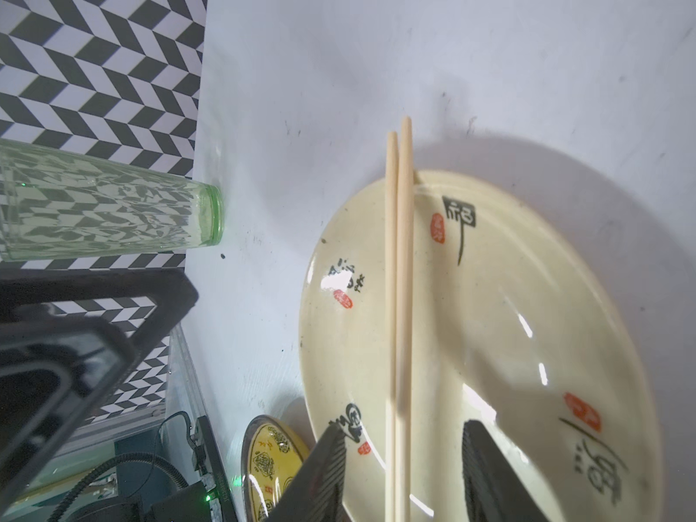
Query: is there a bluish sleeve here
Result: no
